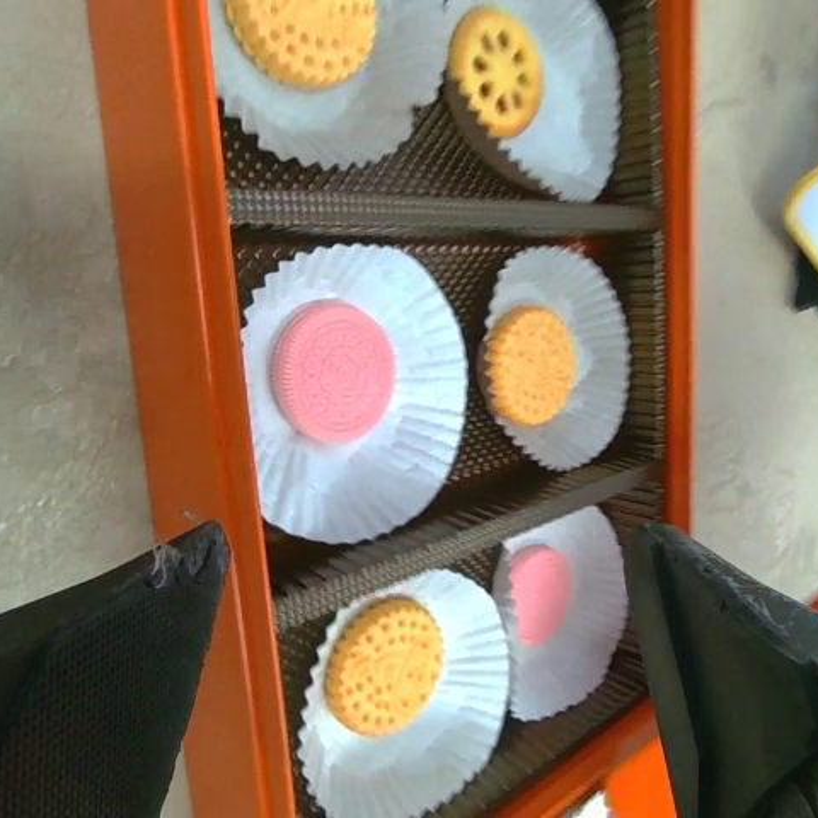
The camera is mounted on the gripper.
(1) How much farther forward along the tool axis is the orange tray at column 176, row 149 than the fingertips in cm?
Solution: 6.8
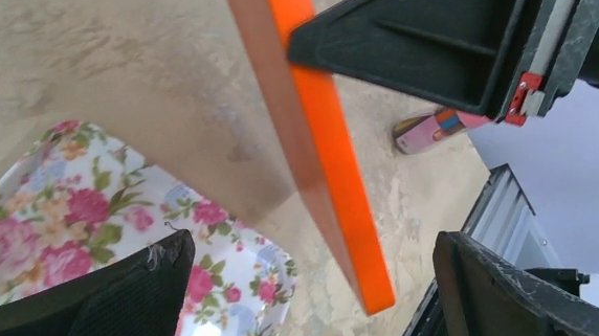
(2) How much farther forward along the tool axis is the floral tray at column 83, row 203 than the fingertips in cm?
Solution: 9.9
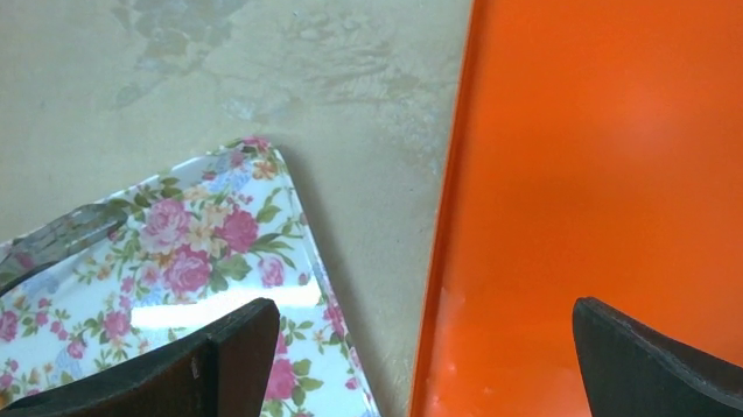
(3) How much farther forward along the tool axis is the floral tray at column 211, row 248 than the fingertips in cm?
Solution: 11.3
